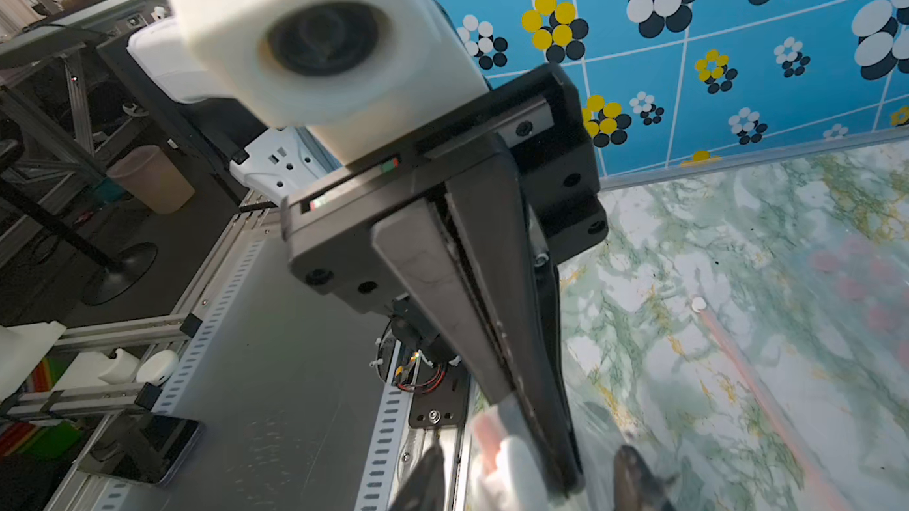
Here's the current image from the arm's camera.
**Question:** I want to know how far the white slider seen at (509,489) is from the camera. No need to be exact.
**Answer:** 9cm

